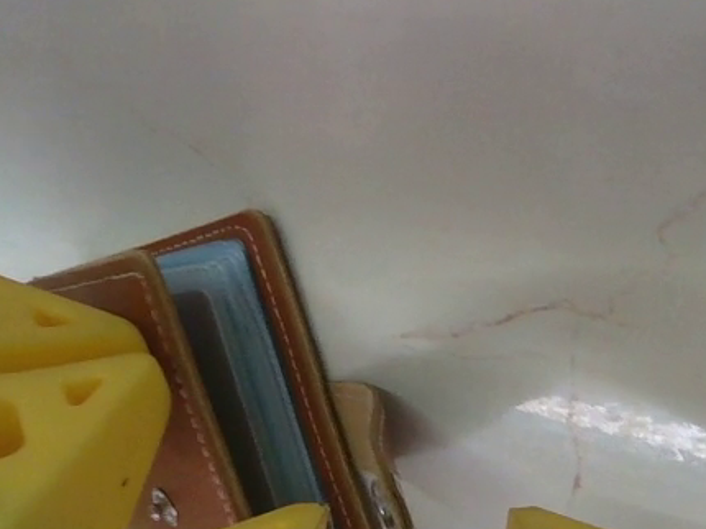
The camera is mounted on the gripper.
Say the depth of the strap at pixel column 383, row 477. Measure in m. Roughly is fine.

0.14 metres

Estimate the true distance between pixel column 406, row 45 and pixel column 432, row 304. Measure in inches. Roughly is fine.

2 inches

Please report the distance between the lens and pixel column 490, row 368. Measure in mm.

121 millimetres

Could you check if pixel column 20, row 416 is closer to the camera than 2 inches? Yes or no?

no

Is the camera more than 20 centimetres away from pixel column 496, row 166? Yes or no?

no

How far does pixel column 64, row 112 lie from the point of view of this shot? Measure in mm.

171 millimetres

